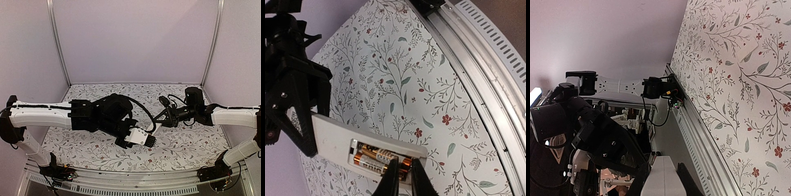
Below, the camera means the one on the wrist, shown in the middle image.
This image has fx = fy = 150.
Please say if the remote control at (331, 132) is on the left or right of the tool.
A. left B. right
A.
Is the metal rail at (476, 68) located on the left relative to the gripper in this image?
A. No B. Yes
A.
how much further forward from the fingertips to the remote control at (331, 132)
A. 5.3cm B. 2.7cm
B.
Forward distance along the gripper's pointing direction, fingertips to the metal rail at (476, 68)?
A. 19.2cm B. 9.3cm
A.
